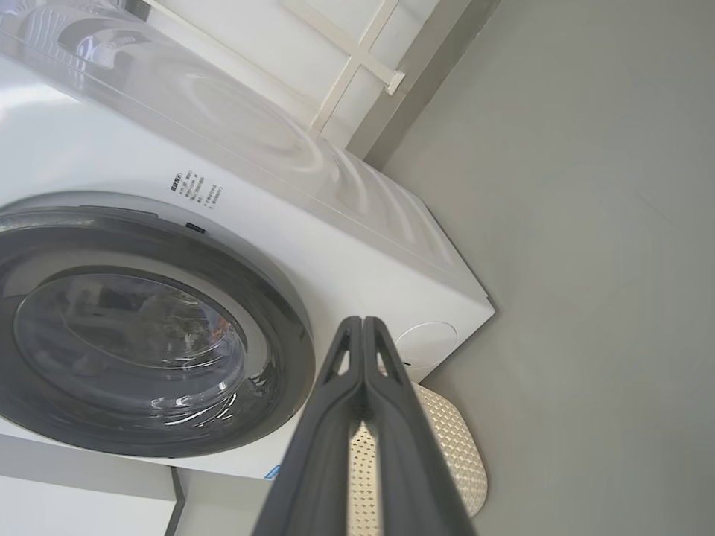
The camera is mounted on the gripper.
Depth of the spot at 102,349 from the viewer?
Answer: ~48.5 centimetres
how far away is the spot at 436,239 from the spot at 582,455
Answer: ~33.4 centimetres
I want to know how far the spot at 558,348 is from the camera.
Answer: ~44.5 centimetres
How far are the spot at 102,349 and the spot at 322,217 from each other?
Answer: ~36.3 centimetres
what is distance of the spot at 582,455 to the camera
Answer: ~38.1 centimetres
I need the actual distance from the spot at 15,395 to the spot at 558,348, not the on-screen one.
Answer: ~68.8 centimetres
How far from the camera would you say the spot at 683,174 is?
Answer: ~39.0 centimetres
